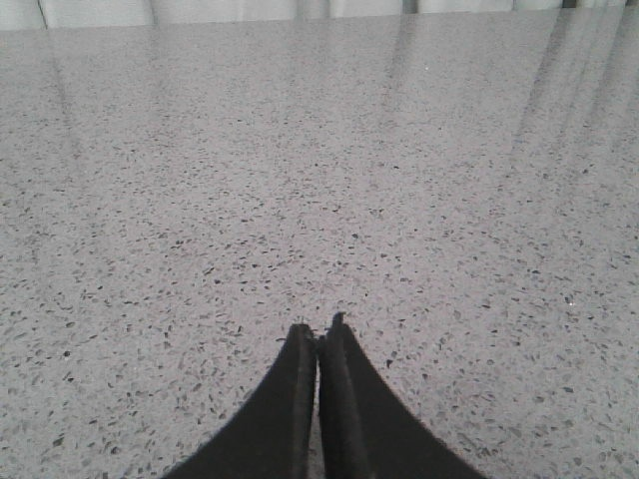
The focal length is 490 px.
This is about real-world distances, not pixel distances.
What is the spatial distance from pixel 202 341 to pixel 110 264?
0.198 ft

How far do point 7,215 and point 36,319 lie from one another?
0.079 meters

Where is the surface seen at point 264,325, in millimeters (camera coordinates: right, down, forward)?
(-20, 38, 177)

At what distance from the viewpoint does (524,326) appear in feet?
0.590

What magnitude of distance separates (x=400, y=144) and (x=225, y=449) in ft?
0.847

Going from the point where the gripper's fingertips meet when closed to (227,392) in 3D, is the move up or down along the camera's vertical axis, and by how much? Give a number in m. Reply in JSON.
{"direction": "down", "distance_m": 0.021}

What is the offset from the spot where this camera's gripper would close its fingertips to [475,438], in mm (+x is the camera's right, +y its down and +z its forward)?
(45, 30, 27)

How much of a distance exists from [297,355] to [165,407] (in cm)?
7.6

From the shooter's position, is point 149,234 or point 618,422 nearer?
point 618,422

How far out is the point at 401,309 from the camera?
0.608 ft

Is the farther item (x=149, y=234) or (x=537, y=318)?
(x=149, y=234)

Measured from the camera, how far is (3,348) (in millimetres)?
167

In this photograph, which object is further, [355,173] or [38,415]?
[355,173]

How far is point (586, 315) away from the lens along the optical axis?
18.5 centimetres

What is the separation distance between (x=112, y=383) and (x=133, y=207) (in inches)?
4.08

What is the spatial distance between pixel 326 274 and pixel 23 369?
0.109m

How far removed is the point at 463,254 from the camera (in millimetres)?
213

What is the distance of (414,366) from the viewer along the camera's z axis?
16.4cm

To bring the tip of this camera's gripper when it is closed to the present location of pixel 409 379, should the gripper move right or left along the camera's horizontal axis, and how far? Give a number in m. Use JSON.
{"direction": "right", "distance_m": 0.029}

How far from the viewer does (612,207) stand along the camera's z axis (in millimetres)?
250

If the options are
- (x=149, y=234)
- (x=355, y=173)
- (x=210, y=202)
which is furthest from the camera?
(x=355, y=173)

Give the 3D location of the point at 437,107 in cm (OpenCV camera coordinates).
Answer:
(8.6, -8.2, 35.8)

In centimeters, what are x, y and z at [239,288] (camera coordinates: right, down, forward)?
(-3.2, 2.7, 19.2)

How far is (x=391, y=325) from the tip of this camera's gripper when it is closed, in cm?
6.8

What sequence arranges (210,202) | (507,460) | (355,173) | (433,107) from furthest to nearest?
(433,107)
(355,173)
(210,202)
(507,460)

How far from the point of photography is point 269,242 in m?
0.217

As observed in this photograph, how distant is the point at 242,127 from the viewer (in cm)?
32.0
